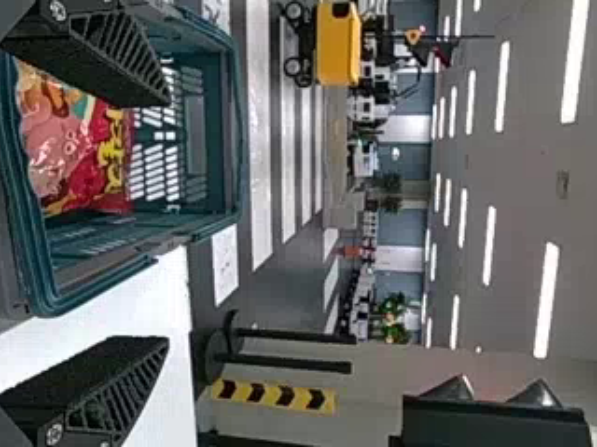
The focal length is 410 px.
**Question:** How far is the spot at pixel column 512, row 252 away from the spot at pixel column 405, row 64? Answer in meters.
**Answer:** around 7.423 m

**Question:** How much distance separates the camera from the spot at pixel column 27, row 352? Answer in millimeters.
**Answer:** around 389 mm

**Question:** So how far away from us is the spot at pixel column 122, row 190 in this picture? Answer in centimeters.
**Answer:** around 44.5 cm

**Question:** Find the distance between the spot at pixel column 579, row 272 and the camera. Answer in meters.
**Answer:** around 3.247 m

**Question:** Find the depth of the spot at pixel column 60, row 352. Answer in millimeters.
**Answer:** around 430 mm

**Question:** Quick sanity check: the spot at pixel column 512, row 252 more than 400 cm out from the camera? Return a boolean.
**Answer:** true

